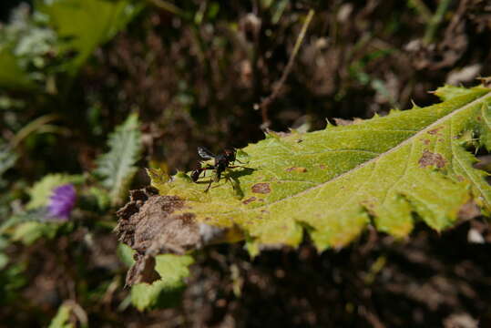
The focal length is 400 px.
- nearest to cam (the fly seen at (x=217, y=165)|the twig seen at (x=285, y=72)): the fly
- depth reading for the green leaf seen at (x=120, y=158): 6 inches
